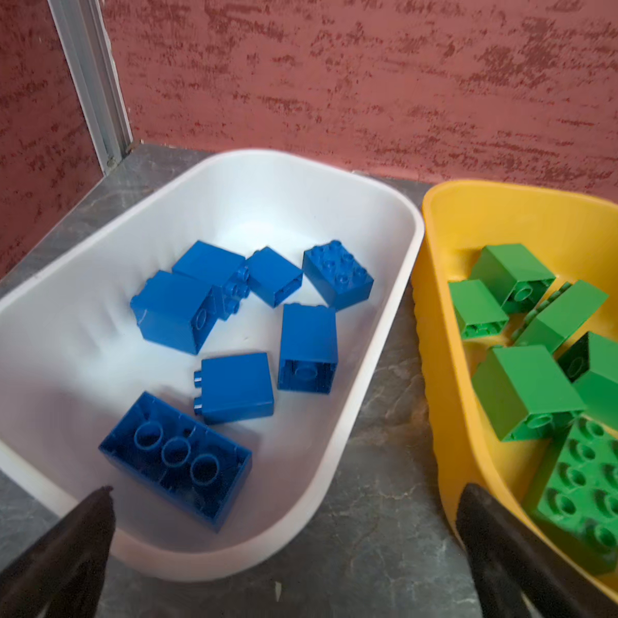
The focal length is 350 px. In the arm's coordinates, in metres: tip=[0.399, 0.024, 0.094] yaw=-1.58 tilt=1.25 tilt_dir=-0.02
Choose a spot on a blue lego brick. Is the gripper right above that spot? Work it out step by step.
Blue lego brick: pixel (308, 340)
Going straight down, the gripper lands at: (280, 528)
Offset right in the image ~ 0.017 m
Offset up in the image ~ 0.095 m
Image right, in the arm's axes = (cos(yaw), sin(yaw)) = (cos(-1.58), sin(-1.58)) = (-0.009, -1.000)
Image up, in the arm's axes = (-sin(yaw), cos(yaw)) = (1.000, -0.009)
Move = offset right * image right + offset up * image up = 0.017 * (-0.009, -1.000) + 0.095 * (1.000, -0.009) = (0.095, -0.018) m
New position = tip + move = (0.399, 0.024) + (0.095, -0.018) = (0.494, 0.006) m
Length of the move = sqrt(0.095**2 + (-0.018)**2) = 0.097 m
Lined up (within 0.02 m)? 0.097 >= 0.02, so no
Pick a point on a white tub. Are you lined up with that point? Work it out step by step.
White tub: pixel (54, 365)
Going straight down, the gripper lands at: (280, 528)
Offset right in the image ~ -0.121 m
Offset up in the image ~ 0.083 m
Image right, in the arm's axes = (cos(yaw), sin(yaw)) = (cos(-1.58), sin(-1.58)) = (-0.009, -1.000)
Image up, in the arm's axes = (-sin(yaw), cos(yaw)) = (1.000, -0.009)
Move = offset right * image right + offset up * image up = -0.121 * (-0.009, -1.000) + 0.083 * (1.000, -0.009) = (0.084, 0.120) m
New position = tip + move = (0.399, 0.024) + (0.084, 0.120) = (0.483, 0.144) m
Length of the move = sqrt(0.084**2 + 0.120**2) = 0.146 m
Lined up (within 0.02 m)? 0.146 >= 0.02, so no
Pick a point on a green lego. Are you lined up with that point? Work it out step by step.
Green lego: pixel (583, 487)
Going straight down, the gripper lands at: (280, 528)
Offset right in the image ~ 0.142 m
Offset up in the image ~ 0.027 m
Image right, in the arm's axes = (cos(yaw), sin(yaw)) = (cos(-1.58), sin(-1.58)) = (-0.009, -1.000)
Image up, in the arm's axes = (-sin(yaw), cos(yaw)) = (1.000, -0.009)
Move = offset right * image right + offset up * image up = 0.142 * (-0.009, -1.000) + 0.027 * (1.000, -0.009) = (0.026, -0.142) m
New position = tip + move = (0.399, 0.024) + (0.026, -0.142) = (0.425, -0.118) m
Length of the move = sqrt(0.026**2 + (-0.142)**2) = 0.144 m
Lined up (within 0.02 m)? 0.144 >= 0.02, so no
